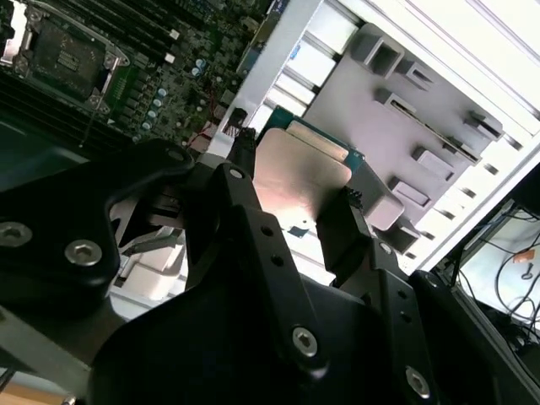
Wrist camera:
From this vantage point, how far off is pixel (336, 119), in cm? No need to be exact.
39
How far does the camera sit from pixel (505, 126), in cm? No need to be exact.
41
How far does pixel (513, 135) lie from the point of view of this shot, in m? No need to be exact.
0.41
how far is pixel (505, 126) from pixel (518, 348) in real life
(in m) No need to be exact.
1.95
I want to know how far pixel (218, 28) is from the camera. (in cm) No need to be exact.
32
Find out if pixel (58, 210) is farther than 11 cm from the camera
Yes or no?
No.
